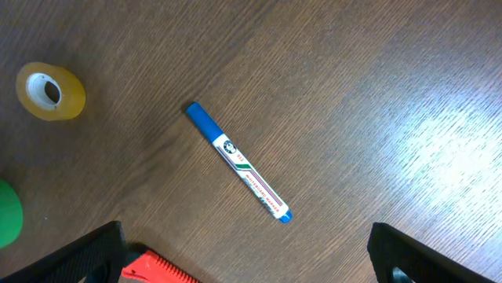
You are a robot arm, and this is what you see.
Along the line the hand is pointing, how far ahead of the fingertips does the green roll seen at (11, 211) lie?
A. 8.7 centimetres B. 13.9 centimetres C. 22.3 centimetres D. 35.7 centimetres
B
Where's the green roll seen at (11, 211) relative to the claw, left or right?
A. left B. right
A
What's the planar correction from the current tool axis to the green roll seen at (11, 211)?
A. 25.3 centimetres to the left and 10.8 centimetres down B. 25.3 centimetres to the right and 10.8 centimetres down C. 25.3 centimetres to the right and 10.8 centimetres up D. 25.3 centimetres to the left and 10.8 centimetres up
A
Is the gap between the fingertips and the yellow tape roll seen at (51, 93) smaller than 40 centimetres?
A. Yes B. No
A
